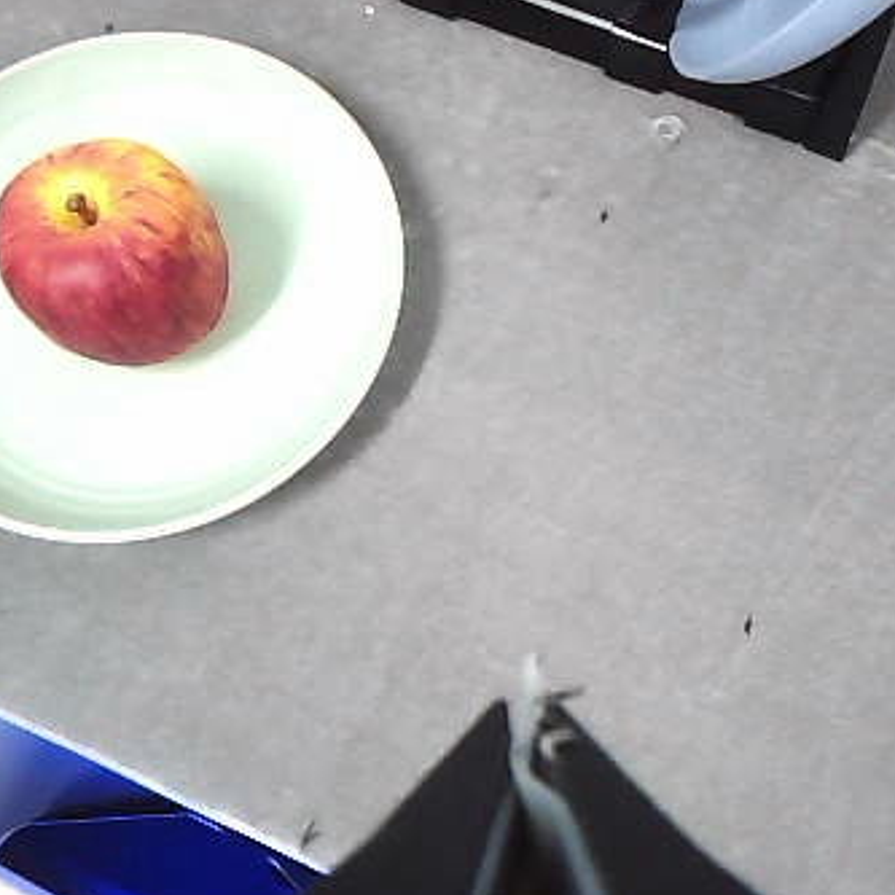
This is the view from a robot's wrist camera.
What's the camera's distance to the plate at (280,369)? Answer in cm. Tell me briefly.
=> Depth: 43.8cm.
Ignore everything else; how wide is the apple at (108,251)? Answer in cm. Tell me briefly.
=> The apple at (108,251): about 7.0cm.
What distance separates the apple at (108,251) from the camera? Answer in cm. Tell me briefly.
=> Maybe 38.3cm.
Checking: how far is the plate at (280,369) from the apple at (108,251)? Answer in cm. Tell me briefly.
=> Somewhere around 7.6cm.
